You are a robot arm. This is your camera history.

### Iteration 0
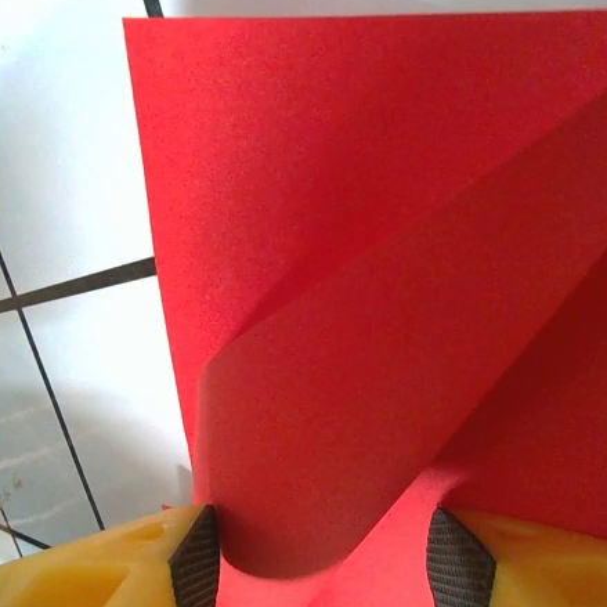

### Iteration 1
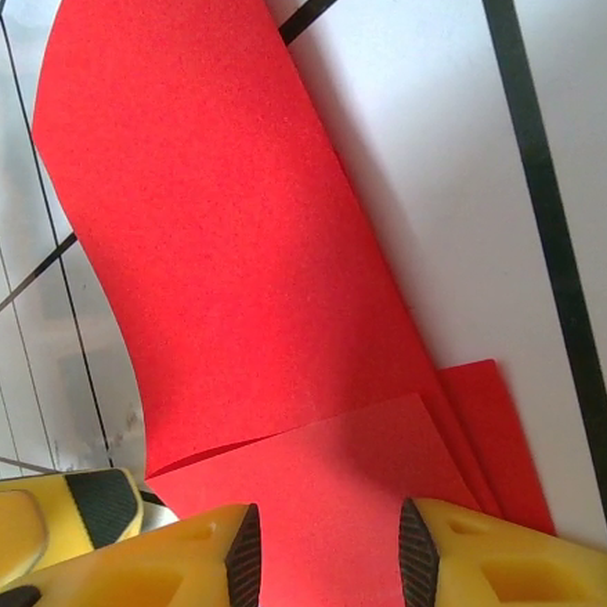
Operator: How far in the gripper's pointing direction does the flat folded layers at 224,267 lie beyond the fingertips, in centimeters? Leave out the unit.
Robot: 4.0
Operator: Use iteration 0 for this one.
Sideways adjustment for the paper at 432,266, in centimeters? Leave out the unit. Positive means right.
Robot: +1.2
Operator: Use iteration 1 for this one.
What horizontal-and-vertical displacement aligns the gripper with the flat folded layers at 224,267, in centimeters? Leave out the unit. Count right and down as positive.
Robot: -2.2, -3.2
